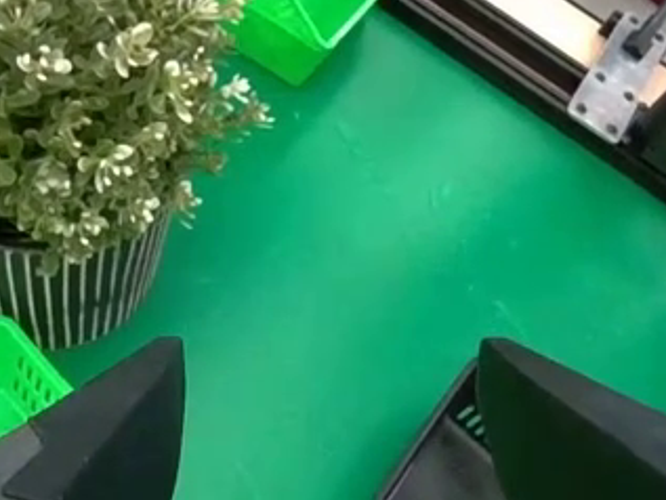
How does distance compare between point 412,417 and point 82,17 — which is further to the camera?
point 412,417

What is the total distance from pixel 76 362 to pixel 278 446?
122 mm

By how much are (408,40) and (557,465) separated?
0.553 meters

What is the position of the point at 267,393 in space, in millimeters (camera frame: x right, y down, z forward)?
(-39, 84, 395)

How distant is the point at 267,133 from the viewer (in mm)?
494

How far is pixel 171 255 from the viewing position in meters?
0.419

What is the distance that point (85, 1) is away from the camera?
21.7 cm

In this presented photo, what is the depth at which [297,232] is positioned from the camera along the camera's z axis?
0.459 m

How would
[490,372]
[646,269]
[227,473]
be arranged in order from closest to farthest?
1. [490,372]
2. [227,473]
3. [646,269]

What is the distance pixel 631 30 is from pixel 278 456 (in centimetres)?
54.0

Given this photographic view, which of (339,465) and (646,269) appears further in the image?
(646,269)

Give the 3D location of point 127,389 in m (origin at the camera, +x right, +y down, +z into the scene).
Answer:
(-0.026, 0.017, 0.083)

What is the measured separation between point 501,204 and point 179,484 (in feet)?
1.040

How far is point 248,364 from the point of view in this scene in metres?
0.400

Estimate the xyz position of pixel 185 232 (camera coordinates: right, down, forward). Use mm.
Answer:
(-95, -11, 431)

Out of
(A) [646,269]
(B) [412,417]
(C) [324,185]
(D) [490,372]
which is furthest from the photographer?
(A) [646,269]

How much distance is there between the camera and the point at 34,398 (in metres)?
0.324

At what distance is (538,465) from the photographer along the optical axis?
0.089 meters

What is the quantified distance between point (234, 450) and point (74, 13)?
24.2 cm

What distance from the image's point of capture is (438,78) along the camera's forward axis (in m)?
0.584

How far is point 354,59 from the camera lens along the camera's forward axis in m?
0.563

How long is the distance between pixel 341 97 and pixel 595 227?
0.734 ft

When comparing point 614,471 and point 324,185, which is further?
point 324,185
